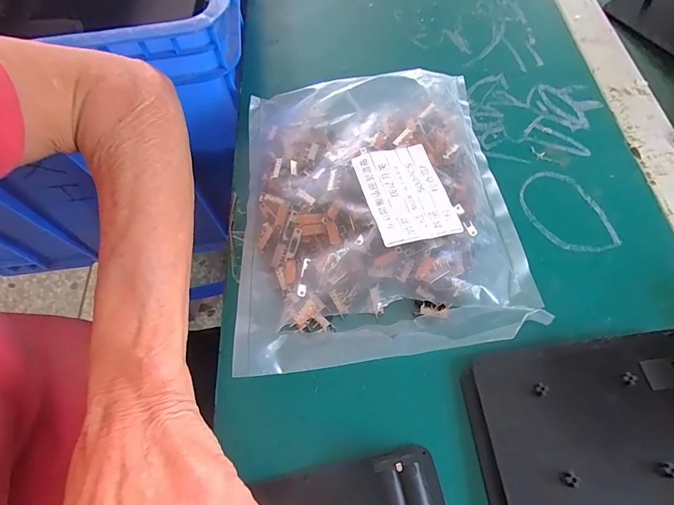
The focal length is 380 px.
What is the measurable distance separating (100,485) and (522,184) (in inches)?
11.48

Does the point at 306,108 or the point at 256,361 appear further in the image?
the point at 306,108

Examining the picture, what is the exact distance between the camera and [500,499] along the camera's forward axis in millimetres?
185

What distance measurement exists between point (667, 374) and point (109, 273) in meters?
0.293

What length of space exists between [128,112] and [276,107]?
0.108 metres

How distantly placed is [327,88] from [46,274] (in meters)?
1.188

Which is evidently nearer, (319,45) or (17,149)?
(17,149)

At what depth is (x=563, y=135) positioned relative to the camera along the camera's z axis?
287mm

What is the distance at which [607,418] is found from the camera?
7.47 inches

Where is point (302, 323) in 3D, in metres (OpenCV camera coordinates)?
(-0.021, 0.043, 0.225)

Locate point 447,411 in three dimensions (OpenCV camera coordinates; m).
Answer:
(0.060, 0.087, 0.205)

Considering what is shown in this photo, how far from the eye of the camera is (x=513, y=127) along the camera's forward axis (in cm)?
29.4

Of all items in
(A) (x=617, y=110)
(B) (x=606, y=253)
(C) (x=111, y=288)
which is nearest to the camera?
(C) (x=111, y=288)

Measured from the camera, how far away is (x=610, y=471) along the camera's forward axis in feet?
0.592

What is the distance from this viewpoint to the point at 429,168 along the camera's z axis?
0.240 meters

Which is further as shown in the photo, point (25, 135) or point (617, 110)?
point (617, 110)

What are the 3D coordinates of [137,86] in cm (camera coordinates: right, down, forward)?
(-12.4, -10.3, 23.4)

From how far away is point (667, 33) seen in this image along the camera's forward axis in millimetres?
337

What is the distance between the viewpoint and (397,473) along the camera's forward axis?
18.4cm

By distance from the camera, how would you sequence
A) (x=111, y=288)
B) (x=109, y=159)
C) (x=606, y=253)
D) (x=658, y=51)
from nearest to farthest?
1. (x=111, y=288)
2. (x=109, y=159)
3. (x=606, y=253)
4. (x=658, y=51)

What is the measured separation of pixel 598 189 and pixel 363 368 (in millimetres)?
206

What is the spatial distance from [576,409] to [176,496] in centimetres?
19.2

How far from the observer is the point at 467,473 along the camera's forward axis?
19.2 centimetres
